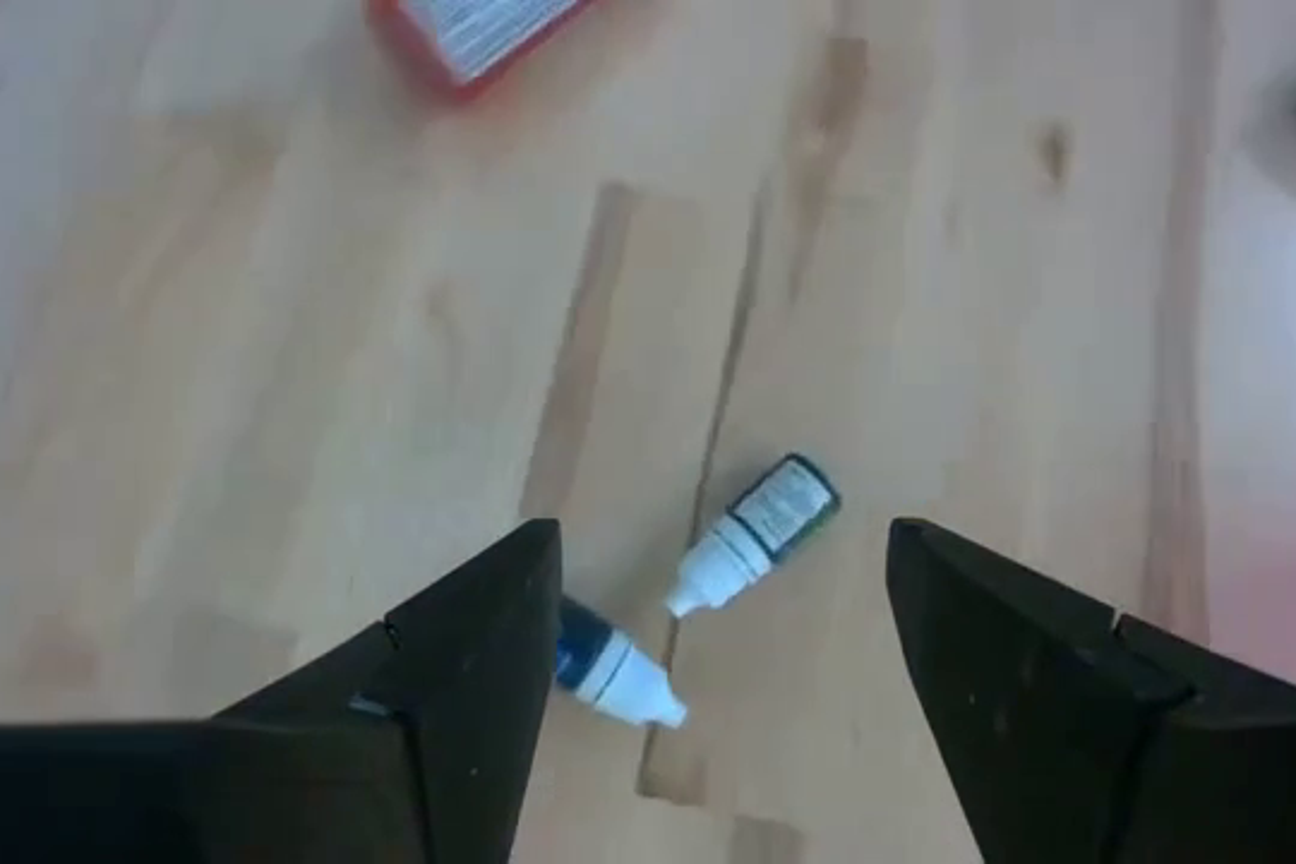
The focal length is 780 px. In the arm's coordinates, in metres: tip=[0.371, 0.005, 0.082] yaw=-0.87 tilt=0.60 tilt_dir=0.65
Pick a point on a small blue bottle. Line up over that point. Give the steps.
Small blue bottle: at (610, 675)
Spot straight below the gripper: (700, 585)
Gap right in the picture ≈ -0.021 m
Gap up in the picture ≈ -0.020 m
Picture right, in the arm's axes = (cos(yaw), sin(yaw)) = (cos(-0.87), sin(-0.87)) = (0.645, -0.764)
Picture up, in the arm's axes = (-sin(yaw), cos(yaw)) = (0.764, 0.645)
Move = gap right × picture right + gap up × picture up = -0.021 × (0.645, -0.764) + (-0.020) × (0.764, 0.645) = (-0.029, 0.003) m
Goal = tip + move = (0.371, 0.005) + (-0.029, 0.003) = (0.342, 0.008) m
Distance to move = √((-0.029)² + 0.003²) = 0.029 m
Lined up before moving (within 0.02 m)? 0.029 ≥ 0.02, so no
